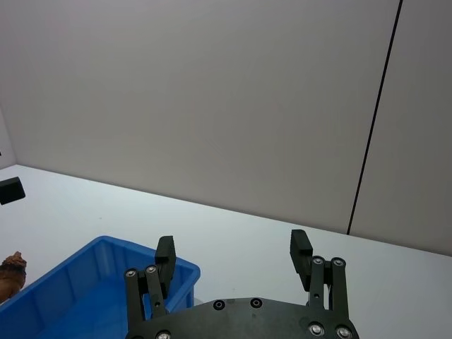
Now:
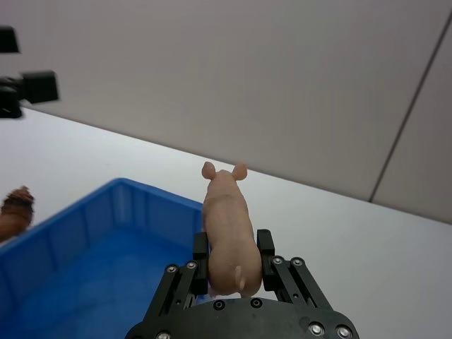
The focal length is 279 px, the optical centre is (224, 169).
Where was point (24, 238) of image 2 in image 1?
[10, 303]
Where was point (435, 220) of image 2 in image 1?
[412, 248]
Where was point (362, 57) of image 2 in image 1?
[317, 105]
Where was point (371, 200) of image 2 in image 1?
[348, 232]
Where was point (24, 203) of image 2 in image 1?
[16, 267]
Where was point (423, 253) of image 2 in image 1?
[395, 285]
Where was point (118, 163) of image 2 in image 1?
[109, 216]
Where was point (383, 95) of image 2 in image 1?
[341, 136]
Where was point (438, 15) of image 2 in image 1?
[374, 67]
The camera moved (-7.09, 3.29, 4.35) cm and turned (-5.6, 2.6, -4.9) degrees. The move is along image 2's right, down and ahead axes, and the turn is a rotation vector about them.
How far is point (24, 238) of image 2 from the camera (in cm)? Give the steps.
Match in image 1: (10, 303)
Lens distortion: small
Corrected for the turn = (10, 303) rotated by (5.6, -2.6, 4.9) degrees = (-12, 256)
Shift in x = -12 - 24 = -36 px
Pixels from centre = -12 - 224 = -236 px
Depth = (focal length * move right - pixels from centre * move ahead) / shift = (279 * (-7.09) - (-236) * 4.35) / (-36) = (-1978.11 - (-1026.6)) / (-36) = -951.51 / (-36) = 26.4 cm
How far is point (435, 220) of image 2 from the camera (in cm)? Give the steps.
Match in image 1: (412, 248)
Lens distortion: small
Corrected for the turn = (412, 248) rotated by (5.6, -2.6, 4.9) degrees = (384, 232)
Shift in x = 384 - 435 = -51 px
Pixels from centre = 384 - 224 = 160 px
Depth = (focal length * move right - pixels from centre * move ahead) / shift = (279 * (-7.09) - 160 * 4.35) / (-51) = (-1978.11 - 696) / (-51) = -2674.11 / (-51) = 52.4 cm
